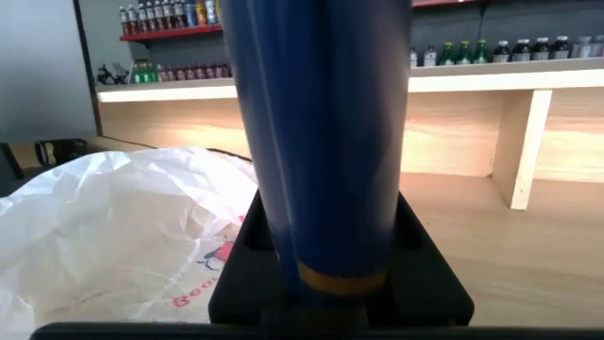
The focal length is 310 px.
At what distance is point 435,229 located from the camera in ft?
1.220

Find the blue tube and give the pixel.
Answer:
[321, 142]
